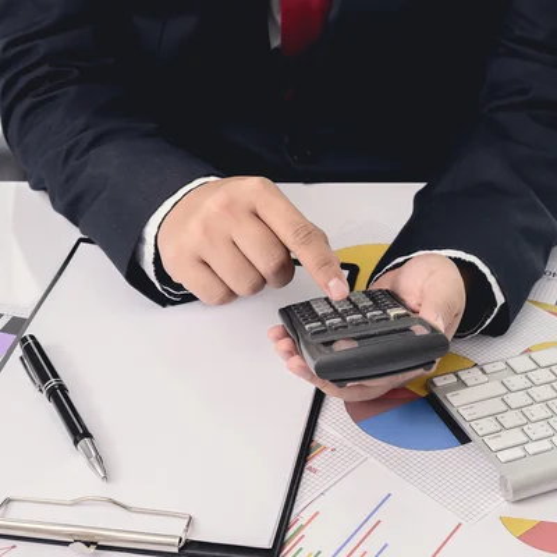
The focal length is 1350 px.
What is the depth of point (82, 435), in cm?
97.1
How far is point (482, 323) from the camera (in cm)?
107.6
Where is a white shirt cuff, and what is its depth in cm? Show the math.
Position in the image: (467, 259)
Endpoints: (397, 258), (504, 300)
Span in pixels = √((504 − 397)² + (300 − 258)²) = 115 px
Real span ≈ 9.4 cm
Distance = focal length × real span / span in pixels = 1350 × 9.4 / 115 = 110.3 cm
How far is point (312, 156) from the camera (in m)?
1.405
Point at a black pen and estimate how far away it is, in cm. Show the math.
Position in the image: (60, 401)
Endpoints: (22, 337), (106, 479)
Span in pixels = √((106 − 22)² + (479 − 337)²) = 165 px
Real span ≈ 12.3 cm
Distance = focal length × real span / span in pixels = 1350 × 12.3 / 165 = 100.6 cm
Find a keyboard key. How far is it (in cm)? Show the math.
Position in the image: (475, 394)
Endpoints: (447, 400), (504, 387)
Span in pixels = √((504 − 447)² + (400 − 387)²) = 58 px
Real span ≈ 4.3 cm
Distance = focal length × real span / span in pixels = 1350 × 4.3 / 58 = 100.1 cm
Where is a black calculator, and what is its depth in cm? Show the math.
Position in the image: (362, 336)
Endpoints: (286, 327), (449, 344)
Span in pixels = √((449 − 286)² + (344 − 327)²) = 164 px
Real span ≈ 11.6 cm
Distance = focal length × real span / span in pixels = 1350 × 11.6 / 164 = 95.5 cm
